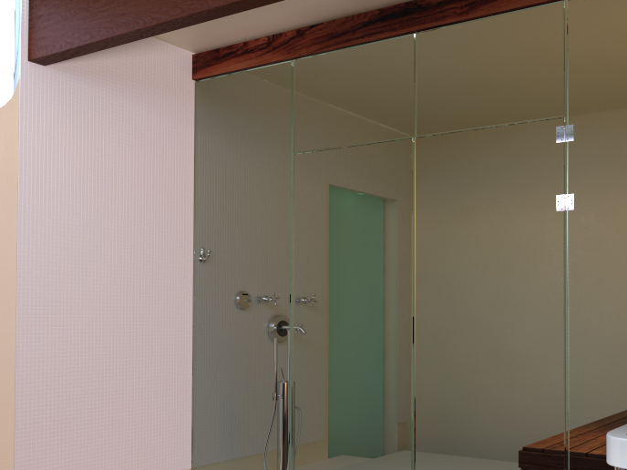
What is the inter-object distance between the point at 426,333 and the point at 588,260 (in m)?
0.77

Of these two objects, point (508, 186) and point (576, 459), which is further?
point (508, 186)

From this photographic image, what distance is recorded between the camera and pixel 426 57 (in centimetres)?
369

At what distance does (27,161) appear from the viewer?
3611 mm

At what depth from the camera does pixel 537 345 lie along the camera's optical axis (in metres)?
3.22

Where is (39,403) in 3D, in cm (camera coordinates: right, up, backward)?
(-121, -74, -356)

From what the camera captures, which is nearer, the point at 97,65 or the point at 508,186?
the point at 508,186

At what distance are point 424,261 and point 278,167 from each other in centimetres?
97

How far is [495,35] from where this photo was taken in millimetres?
3504

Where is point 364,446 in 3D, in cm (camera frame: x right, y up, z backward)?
(24, -98, -367)

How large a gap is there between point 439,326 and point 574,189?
0.81 metres

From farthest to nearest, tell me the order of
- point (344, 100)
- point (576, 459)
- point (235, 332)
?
point (235, 332) → point (344, 100) → point (576, 459)

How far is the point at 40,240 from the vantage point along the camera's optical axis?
3622 mm

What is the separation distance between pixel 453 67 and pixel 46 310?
6.87 ft

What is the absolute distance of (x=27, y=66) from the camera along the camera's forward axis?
3668mm

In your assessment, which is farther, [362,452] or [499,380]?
[362,452]

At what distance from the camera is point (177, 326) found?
4257 millimetres

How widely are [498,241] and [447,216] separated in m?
0.27

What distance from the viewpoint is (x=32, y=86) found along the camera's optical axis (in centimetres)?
368

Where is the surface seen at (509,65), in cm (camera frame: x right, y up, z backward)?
(83, 71, -344)

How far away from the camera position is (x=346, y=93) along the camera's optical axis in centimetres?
392

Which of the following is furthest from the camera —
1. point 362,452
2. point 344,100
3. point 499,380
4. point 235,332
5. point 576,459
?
point 235,332

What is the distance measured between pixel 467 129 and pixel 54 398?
2186 mm
